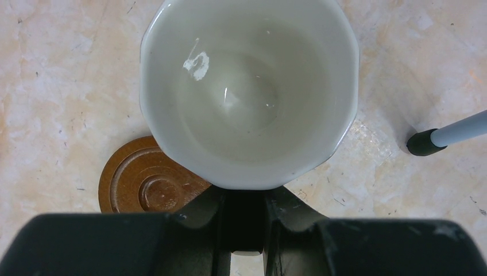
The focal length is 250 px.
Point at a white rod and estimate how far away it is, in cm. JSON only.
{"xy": [469, 127], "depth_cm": 15.6}
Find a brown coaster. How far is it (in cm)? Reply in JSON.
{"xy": [147, 183], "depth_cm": 21.9}
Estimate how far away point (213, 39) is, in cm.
10.5
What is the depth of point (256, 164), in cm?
9.9
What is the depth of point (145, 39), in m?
0.091
